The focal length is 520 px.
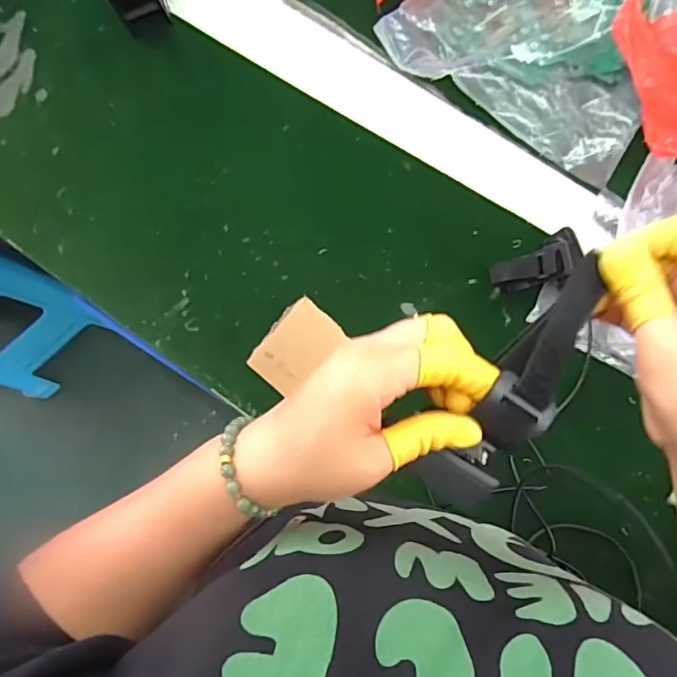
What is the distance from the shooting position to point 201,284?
64.7 centimetres

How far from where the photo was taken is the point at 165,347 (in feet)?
2.104

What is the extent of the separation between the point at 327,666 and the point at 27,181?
2.384 feet

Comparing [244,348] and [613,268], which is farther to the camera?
[244,348]

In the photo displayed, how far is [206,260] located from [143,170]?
15.2 cm

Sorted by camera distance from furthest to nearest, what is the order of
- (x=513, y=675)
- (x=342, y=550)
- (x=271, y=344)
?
1. (x=271, y=344)
2. (x=342, y=550)
3. (x=513, y=675)

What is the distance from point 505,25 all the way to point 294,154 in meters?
0.276

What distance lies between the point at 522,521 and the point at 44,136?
29.93 inches

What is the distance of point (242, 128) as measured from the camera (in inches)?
26.75

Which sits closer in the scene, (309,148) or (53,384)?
(309,148)

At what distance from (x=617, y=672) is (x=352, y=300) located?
47.0 centimetres

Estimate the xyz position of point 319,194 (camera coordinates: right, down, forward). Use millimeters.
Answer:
(-24, -163, 650)

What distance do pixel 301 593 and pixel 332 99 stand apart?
2.006 ft

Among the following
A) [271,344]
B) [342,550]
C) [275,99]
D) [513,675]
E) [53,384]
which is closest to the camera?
[513,675]

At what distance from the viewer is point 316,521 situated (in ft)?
0.944

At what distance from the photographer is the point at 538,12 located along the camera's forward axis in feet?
2.095

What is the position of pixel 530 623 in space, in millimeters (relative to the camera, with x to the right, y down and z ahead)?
(85, 128, 213)

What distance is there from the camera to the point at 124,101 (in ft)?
2.365

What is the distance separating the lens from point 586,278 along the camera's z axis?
0.272 meters

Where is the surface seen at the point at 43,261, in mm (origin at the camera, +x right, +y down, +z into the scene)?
(-378, -90, 678)

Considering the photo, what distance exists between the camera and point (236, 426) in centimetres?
26.3

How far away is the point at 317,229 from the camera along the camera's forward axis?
2.113ft

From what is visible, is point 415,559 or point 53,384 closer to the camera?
point 415,559
